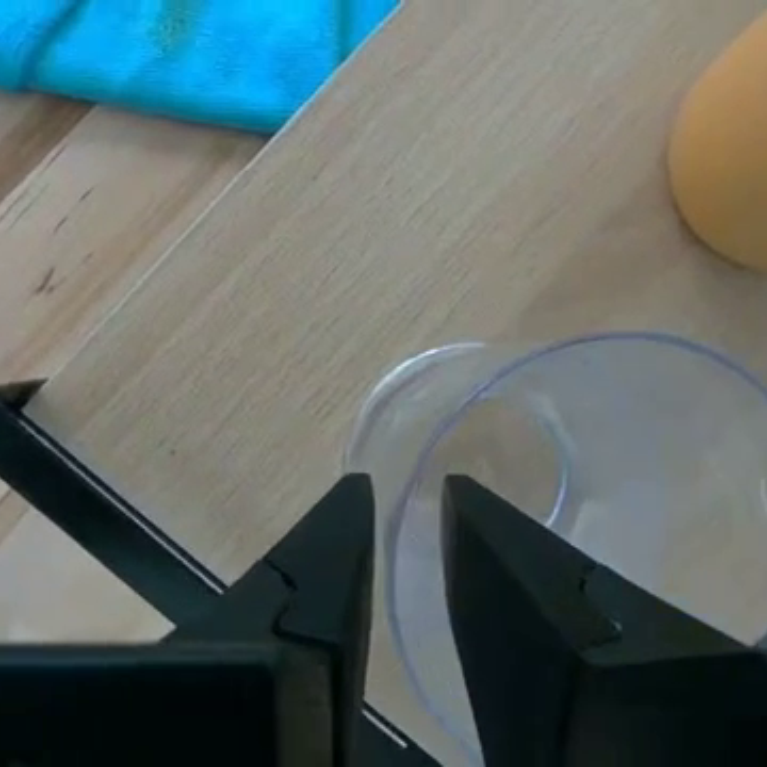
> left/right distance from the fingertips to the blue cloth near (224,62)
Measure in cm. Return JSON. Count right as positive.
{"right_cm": -6.6}
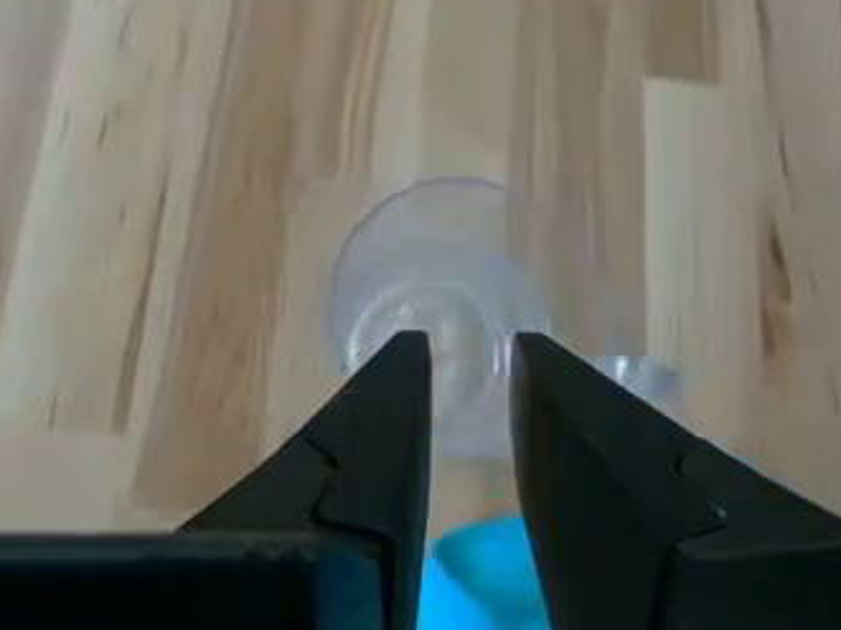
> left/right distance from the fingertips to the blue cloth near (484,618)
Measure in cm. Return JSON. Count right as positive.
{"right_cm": 1.2}
